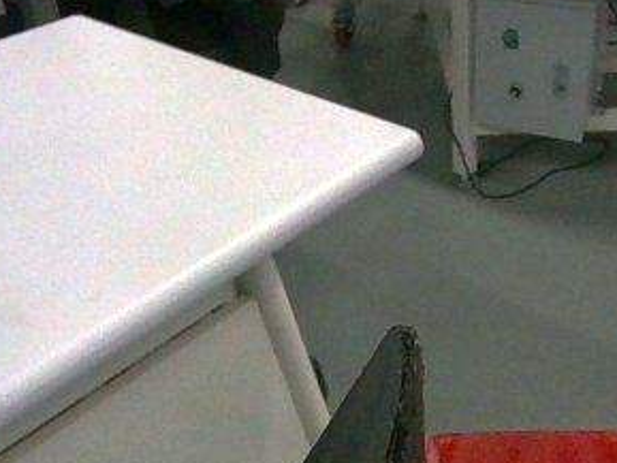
- Distance (the point at (496, 444), the white table seen at (7, 214)) (cm): 61.0
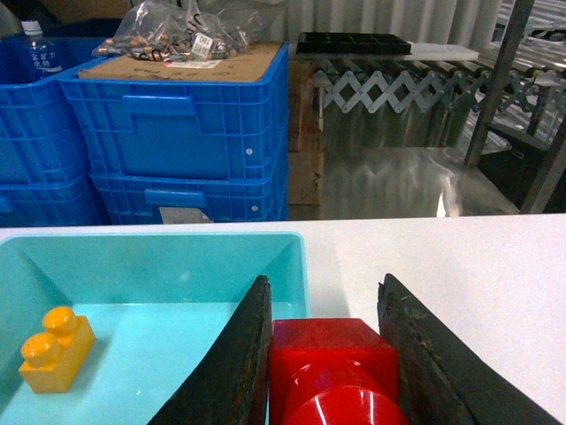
- Distance (the scissor-lattice roller conveyor seen at (398, 84), the blue box seen at (301, 266)) (cm): 126.7
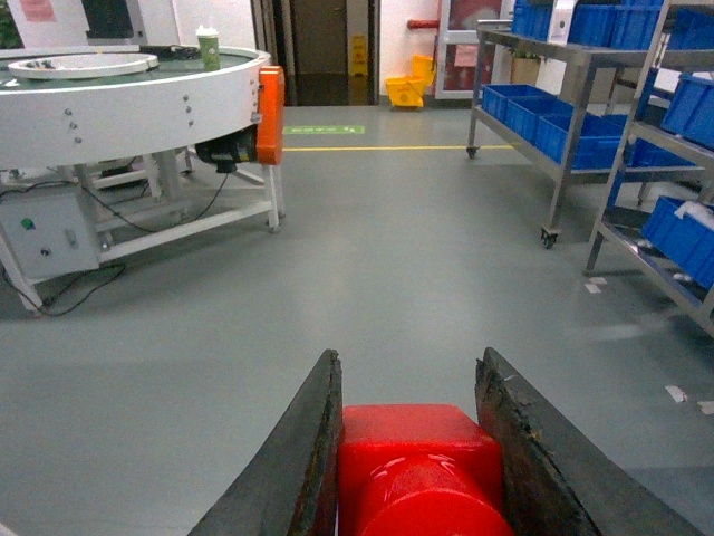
- Distance (the point at (616, 229), the small glossy red plastic block seen at (422, 469)) (cm): 207.8
